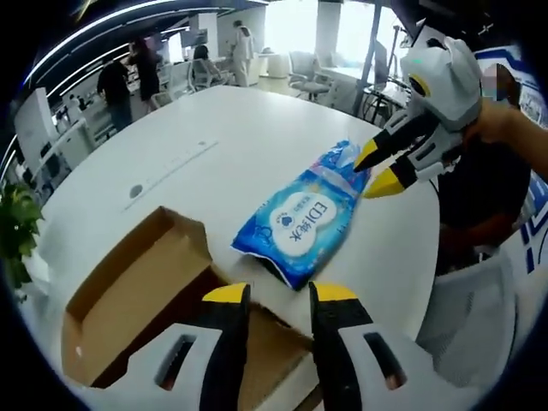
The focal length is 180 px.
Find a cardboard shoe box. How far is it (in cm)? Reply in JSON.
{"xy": [152, 293], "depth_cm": 13.4}
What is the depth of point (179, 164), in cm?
37.4
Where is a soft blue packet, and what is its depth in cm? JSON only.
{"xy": [297, 229], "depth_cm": 23.9}
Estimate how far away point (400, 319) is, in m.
0.180
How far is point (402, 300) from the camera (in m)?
0.198
